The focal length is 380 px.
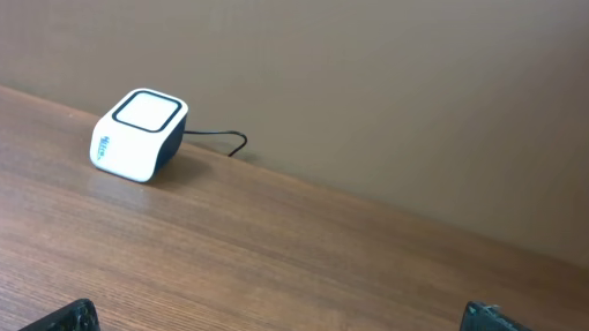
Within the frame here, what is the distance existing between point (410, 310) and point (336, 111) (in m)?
0.322

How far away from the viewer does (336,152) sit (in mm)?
632

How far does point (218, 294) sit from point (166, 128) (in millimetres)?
245

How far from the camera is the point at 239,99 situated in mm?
616

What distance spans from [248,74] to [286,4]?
0.118 m

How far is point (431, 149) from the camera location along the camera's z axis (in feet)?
2.019

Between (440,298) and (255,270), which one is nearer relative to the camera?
(255,270)

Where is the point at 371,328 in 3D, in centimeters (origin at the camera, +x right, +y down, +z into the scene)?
(7.6, 16.1, 36.6)

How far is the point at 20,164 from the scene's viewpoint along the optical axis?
436 mm

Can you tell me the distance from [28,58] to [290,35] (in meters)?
0.452

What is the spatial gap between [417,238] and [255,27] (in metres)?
0.403

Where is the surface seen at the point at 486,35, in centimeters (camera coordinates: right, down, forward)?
(27.3, -18.5, 54.8)

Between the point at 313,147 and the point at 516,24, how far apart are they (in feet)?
1.107

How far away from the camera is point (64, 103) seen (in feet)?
2.123

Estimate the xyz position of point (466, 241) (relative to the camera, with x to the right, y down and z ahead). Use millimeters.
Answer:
(277, 124, 610)

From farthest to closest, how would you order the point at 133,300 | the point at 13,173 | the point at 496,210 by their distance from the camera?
the point at 496,210, the point at 13,173, the point at 133,300

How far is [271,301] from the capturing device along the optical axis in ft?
1.173

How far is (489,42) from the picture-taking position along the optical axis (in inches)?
21.73

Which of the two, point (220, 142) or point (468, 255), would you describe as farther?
point (220, 142)

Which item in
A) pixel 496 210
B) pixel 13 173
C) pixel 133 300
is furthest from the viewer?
pixel 496 210

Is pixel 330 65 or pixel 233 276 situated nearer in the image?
pixel 233 276

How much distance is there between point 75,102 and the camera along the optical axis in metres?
0.645

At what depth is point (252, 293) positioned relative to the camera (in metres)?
0.361
